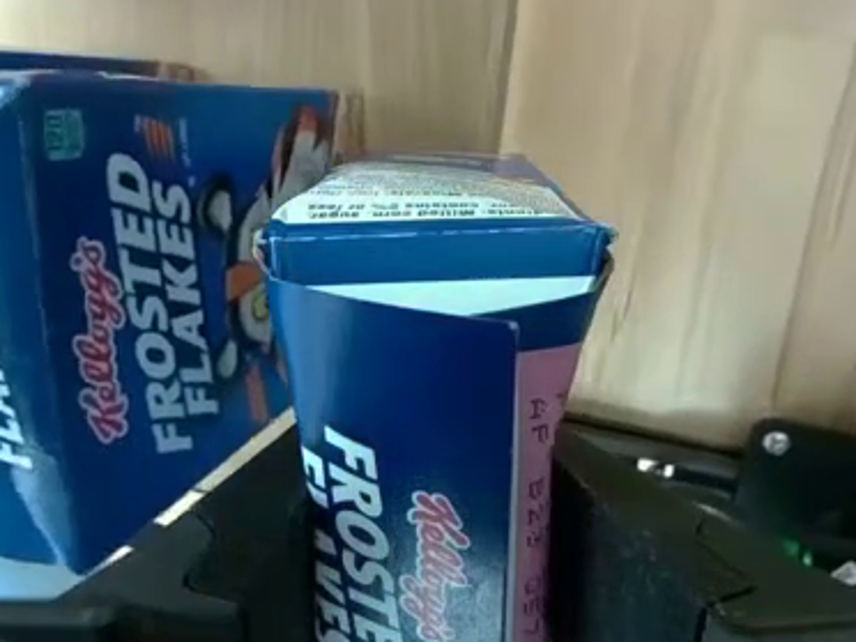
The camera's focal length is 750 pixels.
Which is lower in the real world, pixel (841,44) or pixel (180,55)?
Pixel (841,44).
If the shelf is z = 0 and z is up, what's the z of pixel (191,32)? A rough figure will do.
About 0.15 meters.
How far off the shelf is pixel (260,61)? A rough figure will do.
About 0.15 meters.
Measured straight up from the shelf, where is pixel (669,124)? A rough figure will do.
About 0.00 meters.
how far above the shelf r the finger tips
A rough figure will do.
About 0.25 meters.
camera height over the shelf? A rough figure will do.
About 0.34 meters.
